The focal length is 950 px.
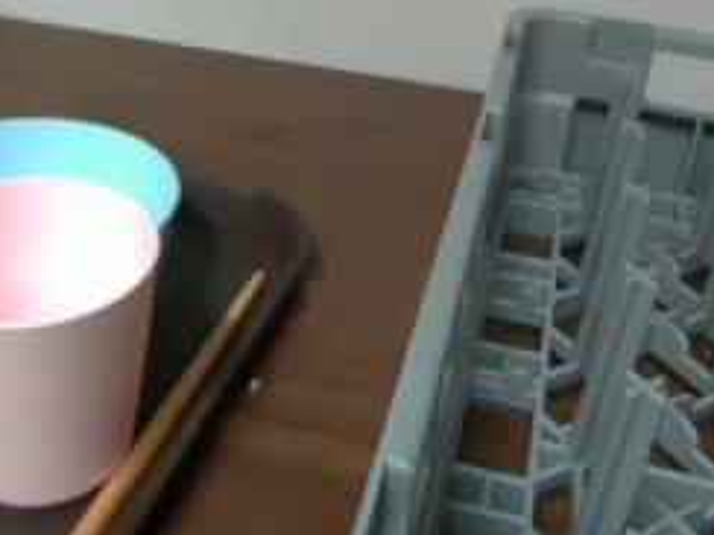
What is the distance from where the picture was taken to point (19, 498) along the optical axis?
29.5 cm

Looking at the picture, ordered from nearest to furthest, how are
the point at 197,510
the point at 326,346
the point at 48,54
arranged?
the point at 197,510 → the point at 326,346 → the point at 48,54

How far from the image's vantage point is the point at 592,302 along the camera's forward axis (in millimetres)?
367

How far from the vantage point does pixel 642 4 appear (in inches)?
22.23

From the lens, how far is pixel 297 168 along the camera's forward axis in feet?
1.649

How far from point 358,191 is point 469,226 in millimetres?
207

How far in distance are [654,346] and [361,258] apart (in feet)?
0.438

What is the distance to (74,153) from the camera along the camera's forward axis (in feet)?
1.313

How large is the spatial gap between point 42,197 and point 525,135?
0.266 meters

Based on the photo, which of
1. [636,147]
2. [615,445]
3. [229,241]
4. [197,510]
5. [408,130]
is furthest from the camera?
[408,130]

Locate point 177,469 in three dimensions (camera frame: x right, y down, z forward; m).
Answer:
(-0.059, 0.066, 0.317)

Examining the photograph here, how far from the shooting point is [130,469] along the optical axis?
30.6cm

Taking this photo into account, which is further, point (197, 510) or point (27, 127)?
point (27, 127)

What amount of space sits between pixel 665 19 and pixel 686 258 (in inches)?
7.60

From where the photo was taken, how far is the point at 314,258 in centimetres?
43.2

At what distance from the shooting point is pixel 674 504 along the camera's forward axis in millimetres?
321

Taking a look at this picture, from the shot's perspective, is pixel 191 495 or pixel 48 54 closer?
pixel 191 495

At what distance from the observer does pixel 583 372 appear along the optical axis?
0.366m

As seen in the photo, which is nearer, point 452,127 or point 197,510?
point 197,510

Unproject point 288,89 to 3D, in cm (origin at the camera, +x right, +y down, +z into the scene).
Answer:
(-4.2, -11.1, 58.5)

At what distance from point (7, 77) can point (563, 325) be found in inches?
14.37

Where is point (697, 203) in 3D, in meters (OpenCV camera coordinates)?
(0.174, -0.033, 0.481)

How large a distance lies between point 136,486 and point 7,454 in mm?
43
